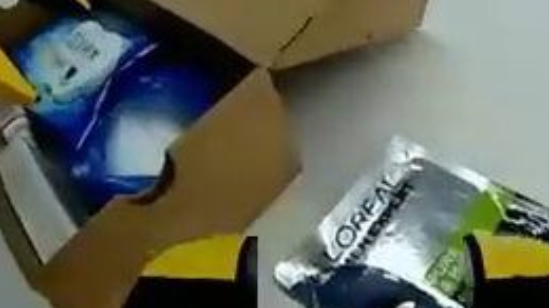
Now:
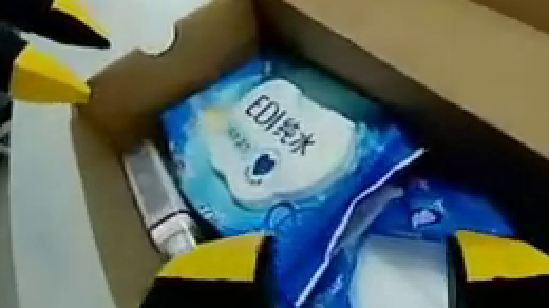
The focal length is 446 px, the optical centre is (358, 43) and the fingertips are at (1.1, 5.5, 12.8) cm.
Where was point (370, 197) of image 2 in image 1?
[121, 75]
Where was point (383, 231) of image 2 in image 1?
[129, 96]
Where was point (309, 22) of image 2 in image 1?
out of view
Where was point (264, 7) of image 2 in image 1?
out of view
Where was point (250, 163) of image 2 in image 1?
[64, 73]
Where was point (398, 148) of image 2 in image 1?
[144, 46]
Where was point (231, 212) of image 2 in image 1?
[51, 107]
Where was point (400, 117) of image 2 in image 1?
[157, 33]
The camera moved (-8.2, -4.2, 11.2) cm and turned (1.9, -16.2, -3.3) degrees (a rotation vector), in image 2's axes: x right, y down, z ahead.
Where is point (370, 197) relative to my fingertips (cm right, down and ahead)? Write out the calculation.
Same point in image 1: (121, 75)
Lens distortion: large, but it has little effect on this depth
Without the rotation = (121, 75) rotated by (-1.9, 16.2, 3.3) degrees = (263, 77)
Shift in y = 77 - 197 = -120 px
Pixels from centre = 77 - 43 = 34 px
Depth = (focal length * move down - pixels from centre * move ahead) / shift = (446 * (-4.2) - 34 * 11.2) / (-120) = (-1873.2 - 380.8) / (-120) = -2254 / (-120) = 18.8 cm
Right of the camera: about 0.5 cm
Down from the camera: about 6.8 cm
From the fingertips = (right, down, depth) - fingertips = (0.5, 6.8, 18.8) - (1.1, 5.5, 12.8) = (-0.6, 1.3, 6.0) cm
Is that point where the fingertips would close? no
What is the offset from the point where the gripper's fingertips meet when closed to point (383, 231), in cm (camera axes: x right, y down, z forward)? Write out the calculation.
Same point in image 1: (129, 96)
Lens distortion: large, but it has little effect on this depth
Without the rotation = (129, 96) rotated by (-1.9, 16.2, 3.3) degrees = (268, 97)
Shift in y = 97 - 231 = -134 px
Pixels from centre = 97 - 43 = 54 px
Depth = (focal length * move down - pixels from centre * move ahead) / shift = (446 * (-4.2) - 54 * 11.2) / (-134) = (-1873.2 - 604.8) / (-134) = -2478 / (-134) = 18.5 cm
Right of the camera: about 1.1 cm
Down from the camera: about 8.3 cm
From the fingertips = (right, down, depth) - fingertips = (1.1, 8.3, 18.5) - (1.1, 5.5, 12.8) = (0.0, 2.8, 5.7) cm
Is that point where the fingertips would close? no
